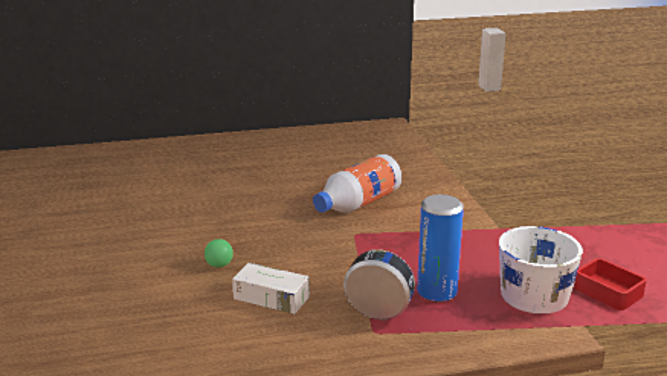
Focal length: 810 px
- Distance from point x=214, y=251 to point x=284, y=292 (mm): 142
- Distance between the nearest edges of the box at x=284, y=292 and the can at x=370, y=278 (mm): 55
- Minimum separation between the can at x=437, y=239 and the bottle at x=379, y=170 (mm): 207
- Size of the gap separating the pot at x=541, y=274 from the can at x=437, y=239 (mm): 50
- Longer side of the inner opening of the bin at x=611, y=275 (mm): 67
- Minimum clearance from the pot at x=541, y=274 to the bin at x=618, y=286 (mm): 12
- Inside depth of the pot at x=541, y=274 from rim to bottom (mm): 72
